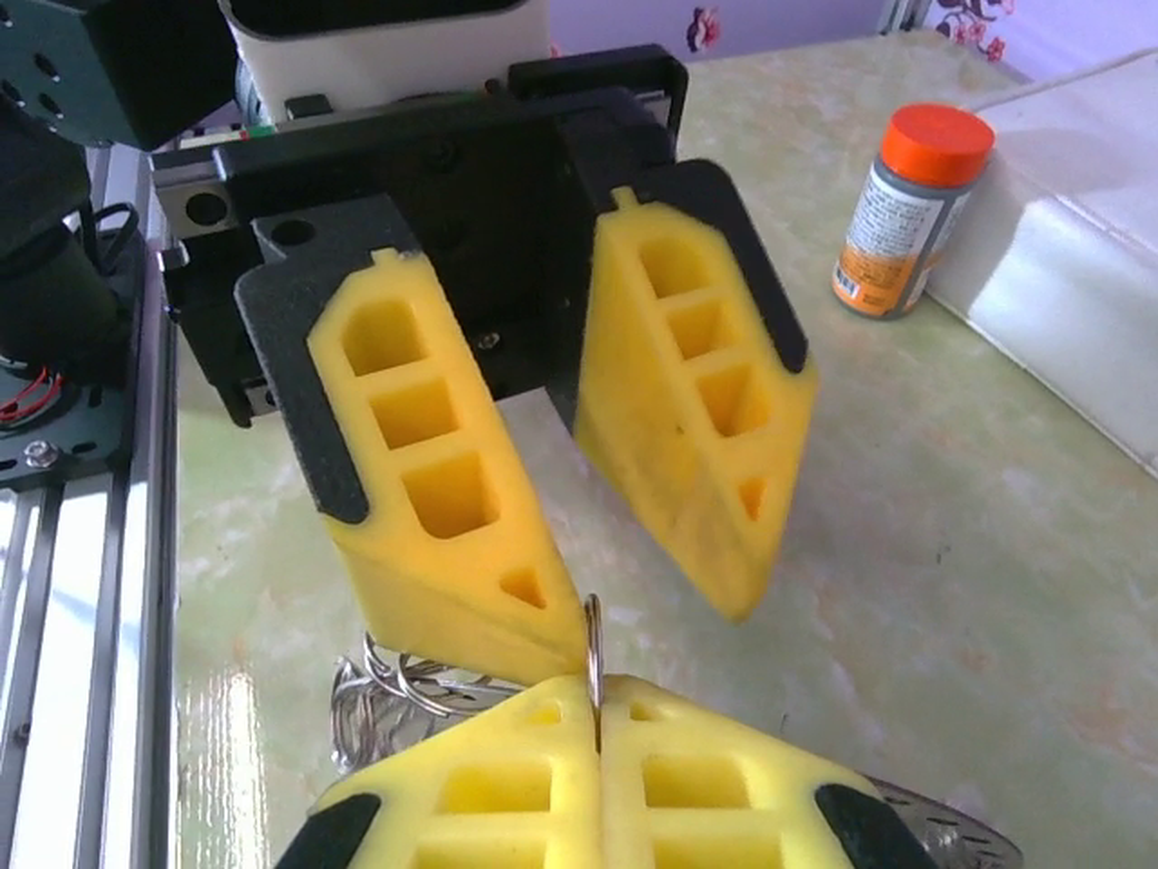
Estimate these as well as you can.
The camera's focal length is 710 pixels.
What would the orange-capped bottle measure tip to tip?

About 116 millimeters

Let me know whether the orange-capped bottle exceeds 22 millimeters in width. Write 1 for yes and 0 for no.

1

